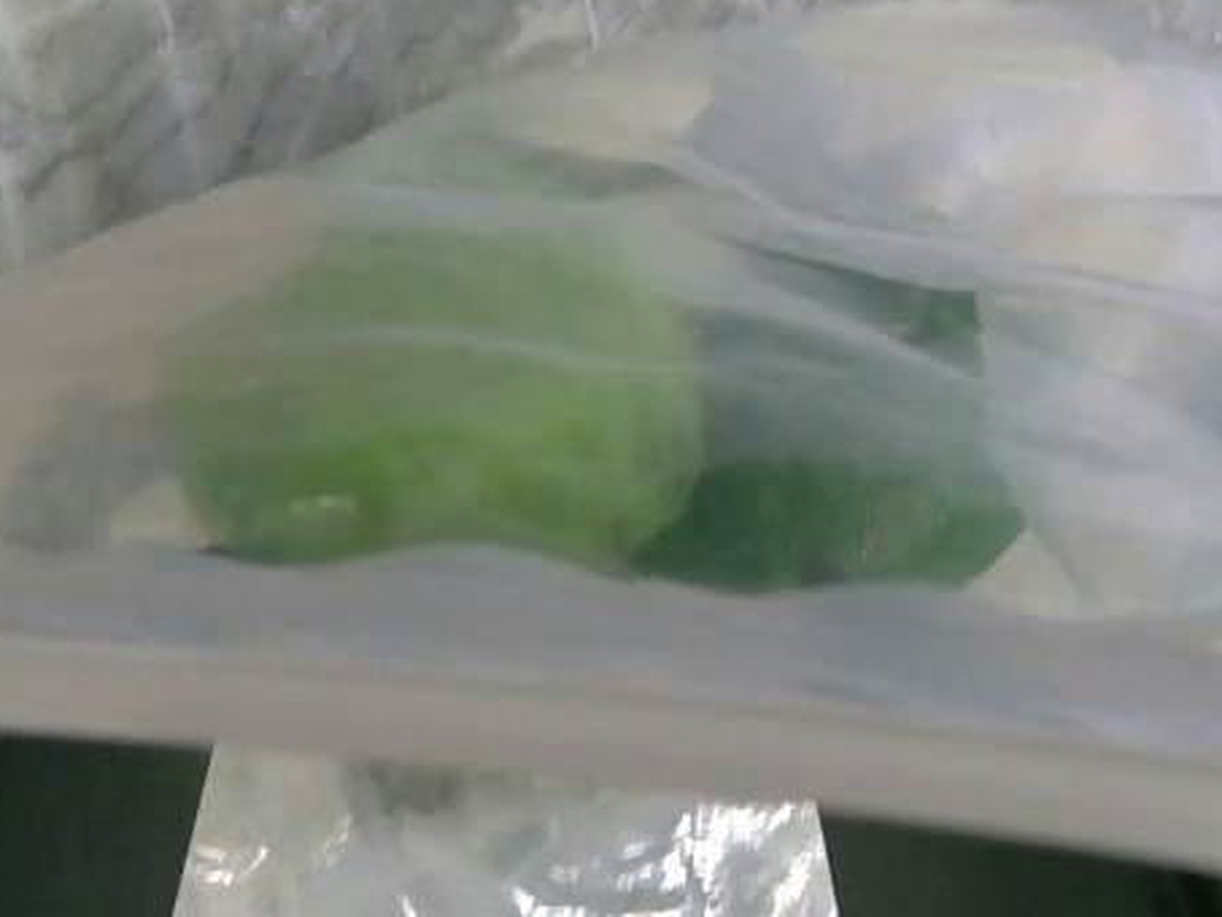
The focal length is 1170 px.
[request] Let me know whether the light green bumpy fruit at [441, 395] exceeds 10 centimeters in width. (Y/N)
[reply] N
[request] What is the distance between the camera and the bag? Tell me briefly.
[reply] Looks like 19.9 centimeters.
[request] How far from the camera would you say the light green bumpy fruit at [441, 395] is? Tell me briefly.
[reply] 16.3 centimeters or so.
